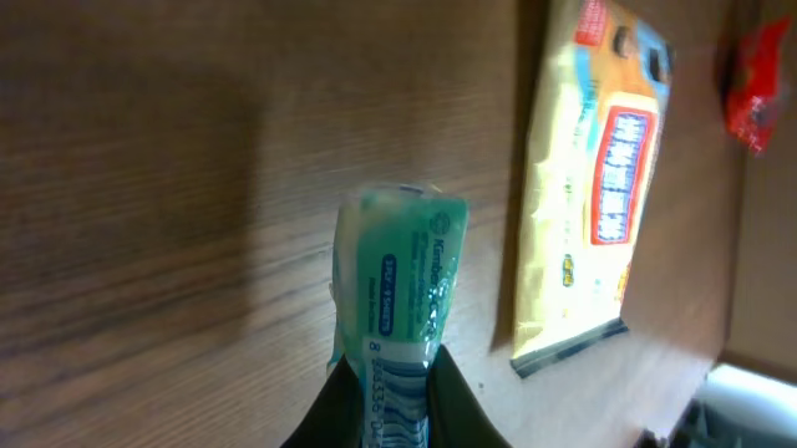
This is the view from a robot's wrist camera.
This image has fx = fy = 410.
fingertips to the yellow printed packet at (x=604, y=76) ... Right by 11.6 centimetres, up by 4.8 centimetres, forward by 17.0 centimetres
